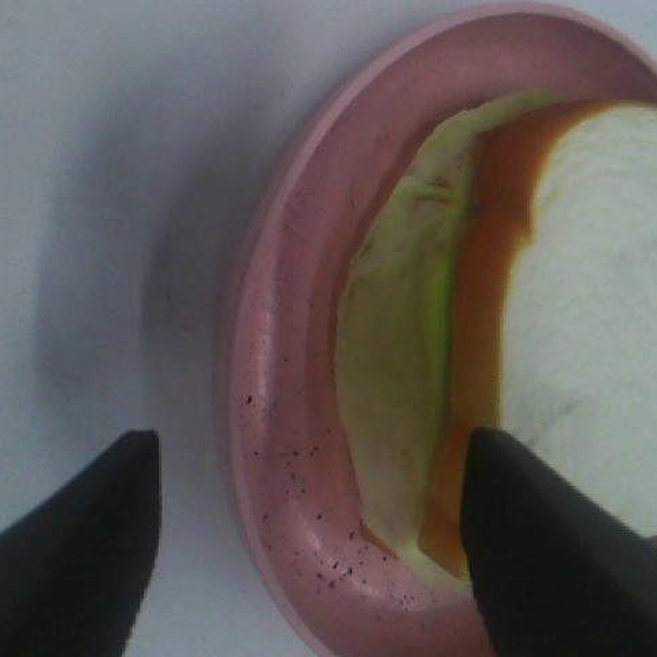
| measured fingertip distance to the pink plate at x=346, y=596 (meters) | 0.115 |
